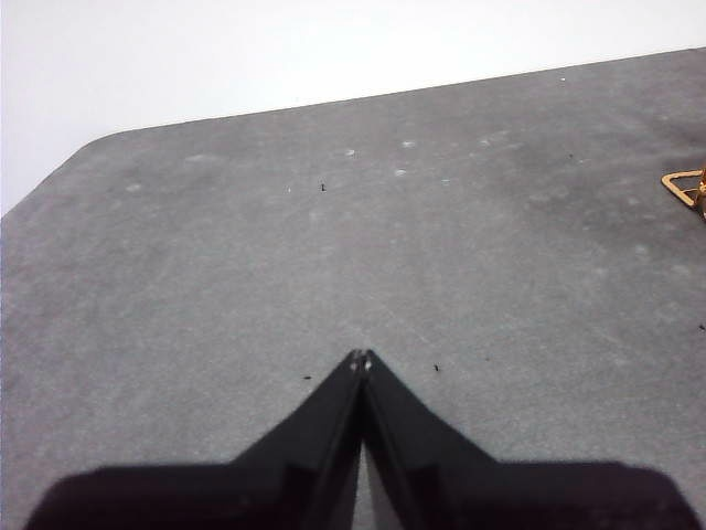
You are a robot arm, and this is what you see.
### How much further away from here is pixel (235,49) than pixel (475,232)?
~280 millimeters.

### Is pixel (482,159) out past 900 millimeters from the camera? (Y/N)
N.

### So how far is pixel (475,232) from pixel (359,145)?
~224 millimeters.

